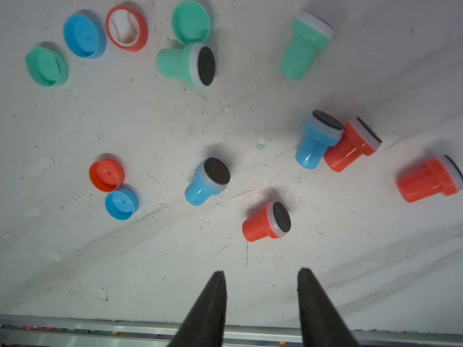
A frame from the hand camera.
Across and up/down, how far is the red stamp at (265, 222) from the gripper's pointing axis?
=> right 0.2 cm, down 2.7 cm
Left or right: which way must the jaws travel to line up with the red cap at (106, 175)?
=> left
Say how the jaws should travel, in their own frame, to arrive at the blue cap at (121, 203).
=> left 12.7 cm, down 3.3 cm, forward 9.4 cm
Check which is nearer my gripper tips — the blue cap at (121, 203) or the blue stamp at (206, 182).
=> the blue stamp
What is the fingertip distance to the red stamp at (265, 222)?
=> 7.0 cm
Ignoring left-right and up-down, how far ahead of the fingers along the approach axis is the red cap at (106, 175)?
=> 10.0 cm
